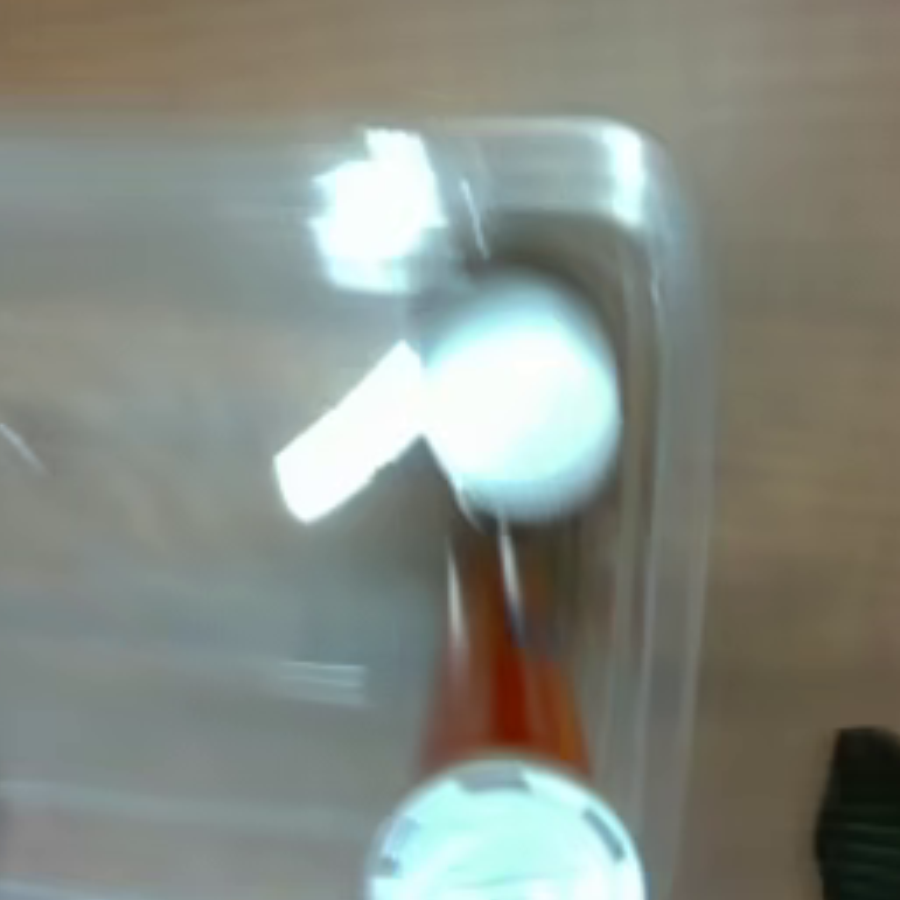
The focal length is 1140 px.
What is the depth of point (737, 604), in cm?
27.9
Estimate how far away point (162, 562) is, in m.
0.297
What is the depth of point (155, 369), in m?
0.296
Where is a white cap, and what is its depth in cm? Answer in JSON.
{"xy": [506, 859], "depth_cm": 14.9}
